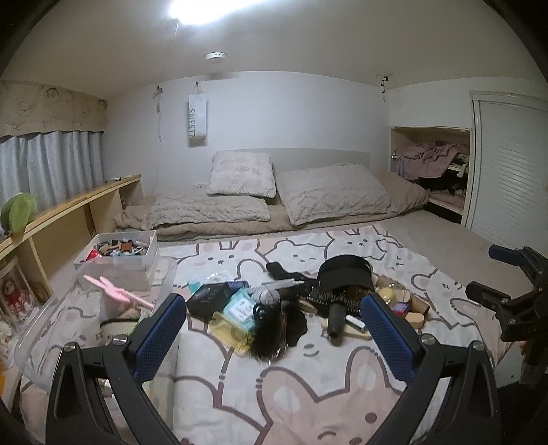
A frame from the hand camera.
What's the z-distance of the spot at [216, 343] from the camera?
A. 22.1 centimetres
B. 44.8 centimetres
B. 44.8 centimetres

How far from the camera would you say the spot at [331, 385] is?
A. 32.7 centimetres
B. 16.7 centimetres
A. 32.7 centimetres

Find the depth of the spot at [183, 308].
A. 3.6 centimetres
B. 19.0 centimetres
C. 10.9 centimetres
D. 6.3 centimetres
C. 10.9 centimetres

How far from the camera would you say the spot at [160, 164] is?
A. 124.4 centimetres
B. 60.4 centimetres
A. 124.4 centimetres

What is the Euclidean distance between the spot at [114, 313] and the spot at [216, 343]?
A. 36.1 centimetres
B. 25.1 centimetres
B. 25.1 centimetres

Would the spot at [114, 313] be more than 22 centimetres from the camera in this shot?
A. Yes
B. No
A. Yes

